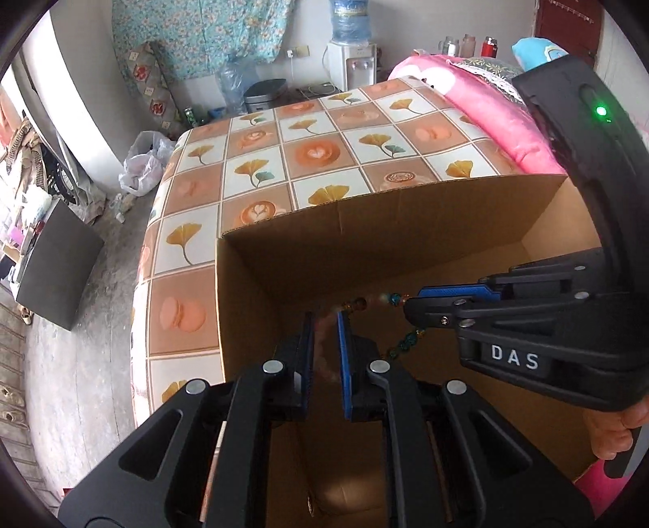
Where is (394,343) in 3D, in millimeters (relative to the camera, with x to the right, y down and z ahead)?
(59, 73, 201)

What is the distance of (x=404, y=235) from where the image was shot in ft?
0.605

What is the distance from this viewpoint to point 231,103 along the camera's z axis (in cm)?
133.4

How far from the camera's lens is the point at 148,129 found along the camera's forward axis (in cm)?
119.2

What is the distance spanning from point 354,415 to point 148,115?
189.8 cm

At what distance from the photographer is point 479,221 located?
187 mm

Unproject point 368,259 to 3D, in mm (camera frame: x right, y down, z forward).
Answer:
(34, 1, 202)

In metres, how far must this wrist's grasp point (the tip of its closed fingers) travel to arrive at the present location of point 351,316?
0.090

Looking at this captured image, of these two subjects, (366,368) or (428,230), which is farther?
(428,230)

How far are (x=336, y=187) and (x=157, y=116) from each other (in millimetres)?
1617

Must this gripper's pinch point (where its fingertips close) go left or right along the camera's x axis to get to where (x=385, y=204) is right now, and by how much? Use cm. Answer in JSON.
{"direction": "right", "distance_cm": 3.8}

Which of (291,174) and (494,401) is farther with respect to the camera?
(291,174)

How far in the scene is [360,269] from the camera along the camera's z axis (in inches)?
8.22

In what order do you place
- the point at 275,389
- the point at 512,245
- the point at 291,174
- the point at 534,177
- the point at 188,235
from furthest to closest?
the point at 291,174
the point at 188,235
the point at 512,245
the point at 534,177
the point at 275,389

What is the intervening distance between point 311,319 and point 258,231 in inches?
2.75

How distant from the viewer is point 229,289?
134 millimetres

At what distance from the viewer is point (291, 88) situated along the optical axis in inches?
58.97

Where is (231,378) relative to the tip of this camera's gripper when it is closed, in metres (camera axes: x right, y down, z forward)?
(-0.044, 0.021, -0.030)

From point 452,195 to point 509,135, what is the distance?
0.323 metres

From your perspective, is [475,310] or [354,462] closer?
[475,310]

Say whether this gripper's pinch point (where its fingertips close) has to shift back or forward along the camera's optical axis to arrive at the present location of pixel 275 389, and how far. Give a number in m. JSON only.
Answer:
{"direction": "back", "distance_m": 0.057}

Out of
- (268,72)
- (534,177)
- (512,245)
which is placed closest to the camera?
(534,177)

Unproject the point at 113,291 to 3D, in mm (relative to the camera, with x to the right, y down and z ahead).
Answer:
(-963, 148, 816)

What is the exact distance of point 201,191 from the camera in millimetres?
326

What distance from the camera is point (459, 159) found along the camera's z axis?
0.310 metres

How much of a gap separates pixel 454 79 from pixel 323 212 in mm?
511

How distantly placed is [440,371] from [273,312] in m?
0.155
